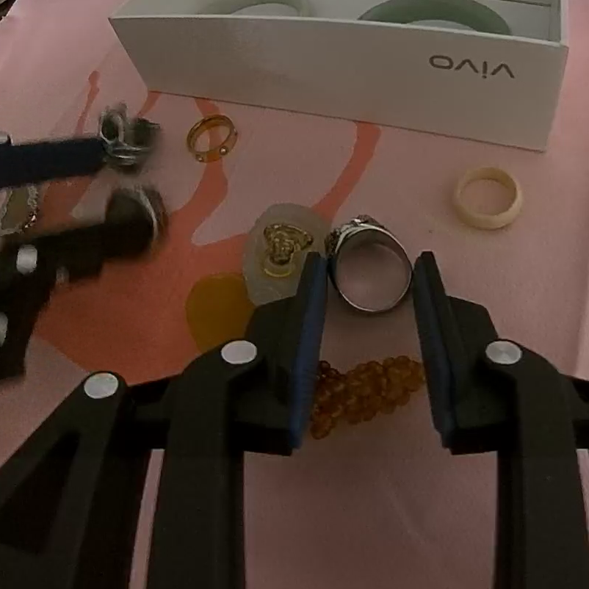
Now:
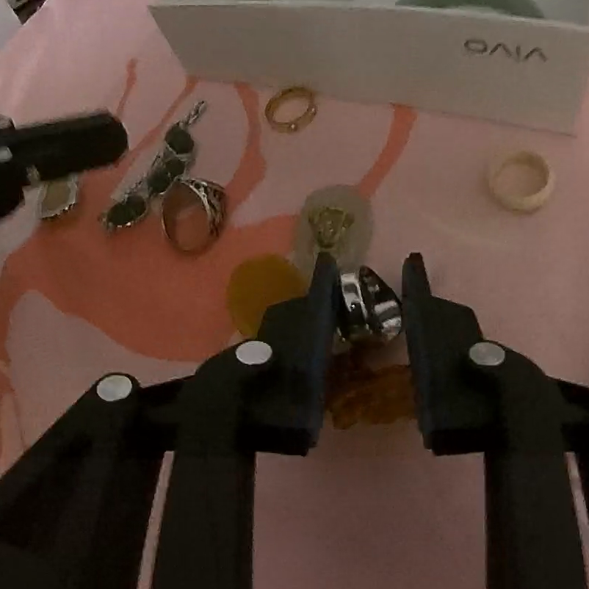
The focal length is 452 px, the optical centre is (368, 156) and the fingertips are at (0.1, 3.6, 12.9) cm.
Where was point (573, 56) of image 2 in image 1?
[542, 72]
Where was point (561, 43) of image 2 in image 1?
[529, 59]
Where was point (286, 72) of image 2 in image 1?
[248, 87]
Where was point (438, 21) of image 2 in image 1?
[403, 36]
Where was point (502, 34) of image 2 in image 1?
[469, 49]
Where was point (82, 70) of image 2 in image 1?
[44, 82]
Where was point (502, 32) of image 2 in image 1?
[469, 48]
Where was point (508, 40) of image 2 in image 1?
[475, 56]
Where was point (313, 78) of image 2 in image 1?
[275, 93]
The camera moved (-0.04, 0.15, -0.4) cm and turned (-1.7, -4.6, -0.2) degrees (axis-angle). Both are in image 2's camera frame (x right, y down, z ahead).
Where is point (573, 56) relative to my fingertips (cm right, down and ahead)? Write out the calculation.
Same point in image 1: (542, 72)
Lens distortion: too large to triangulate
Depth ~ 12.3 cm
Right of the camera ~ 6.2 cm
Down from the camera ~ -3.0 cm
Offset = (right, down, depth) - fingertips = (6.2, -3.0, 12.3) - (0.1, 3.6, 12.9) = (6.1, -6.6, -0.6) cm
Between the fingers? no
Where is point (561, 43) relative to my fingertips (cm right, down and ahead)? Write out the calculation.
Same point in image 1: (529, 59)
Lens distortion: too large to triangulate
Depth ~ 12.1 cm
Right of the camera ~ 5.7 cm
Down from the camera ~ -3.3 cm
Offset = (right, down, depth) - fingertips = (5.7, -3.3, 12.1) - (0.1, 3.6, 12.9) = (5.6, -6.9, -0.8) cm
Between the fingers? no
